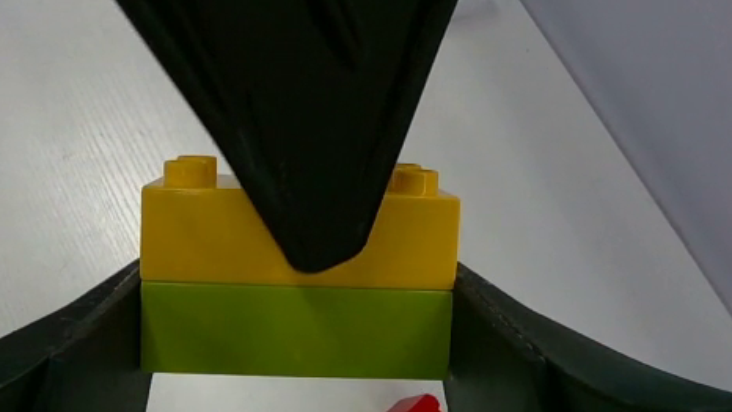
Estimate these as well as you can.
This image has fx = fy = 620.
Q1. How wide does the lime green brick seen at (211, 329) measure, in metres?
A1. 0.019 metres.

Q2. How long is the lime green brick seen at (211, 329) in reality, in metres?
A2. 0.062 metres.

Q3. what depth is the yellow brick seen at (203, 231) at
In metres, please.
A3. 0.121 metres.

